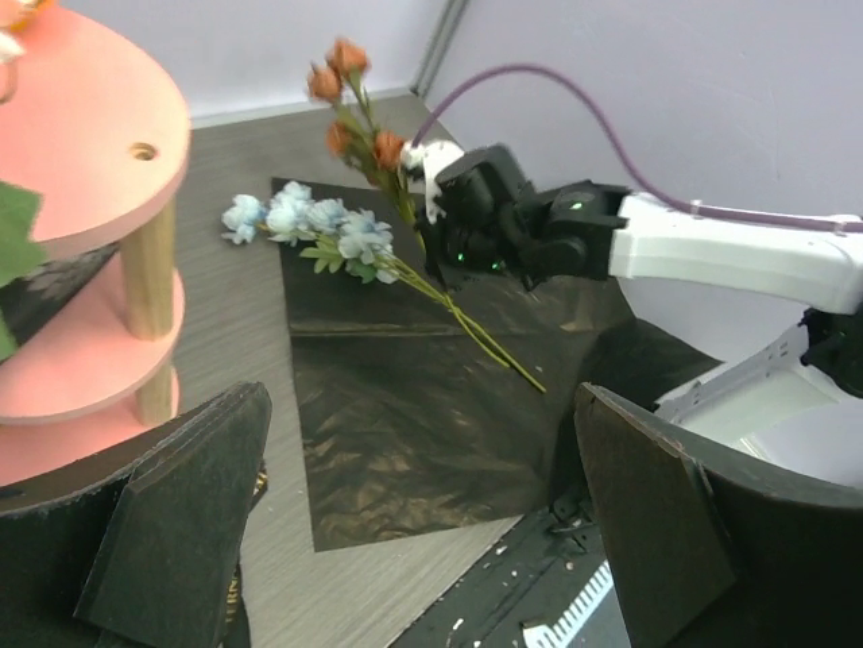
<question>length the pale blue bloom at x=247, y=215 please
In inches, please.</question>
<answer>Approximately 2.4 in.</answer>
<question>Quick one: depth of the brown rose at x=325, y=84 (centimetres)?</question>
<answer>Approximately 62.5 cm.</answer>
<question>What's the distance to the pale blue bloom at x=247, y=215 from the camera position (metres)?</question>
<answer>Approximately 0.666 m.</answer>
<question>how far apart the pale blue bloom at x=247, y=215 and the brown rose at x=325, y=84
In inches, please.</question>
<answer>Approximately 7.3 in.</answer>
